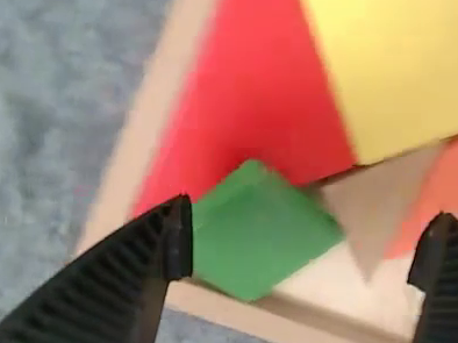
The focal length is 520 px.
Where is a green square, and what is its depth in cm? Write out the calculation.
Position in the image: (258, 229)
Endpoints: (193, 275), (308, 190)
Span in the image = √((308 - 193)² + (275 - 190)²) = 143 px
True span ≈ 3.9 cm
Depth = focal length × true span / span in the image = 520 × 3.9 / 143 = 14.2 cm
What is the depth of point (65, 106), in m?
0.14
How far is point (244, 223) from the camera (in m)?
0.13
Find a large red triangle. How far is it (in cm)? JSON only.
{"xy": [247, 88], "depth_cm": 13.0}
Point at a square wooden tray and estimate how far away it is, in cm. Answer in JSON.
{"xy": [155, 100], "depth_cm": 13.1}
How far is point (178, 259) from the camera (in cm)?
11.3
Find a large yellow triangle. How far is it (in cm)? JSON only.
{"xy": [414, 47], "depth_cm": 12.7}
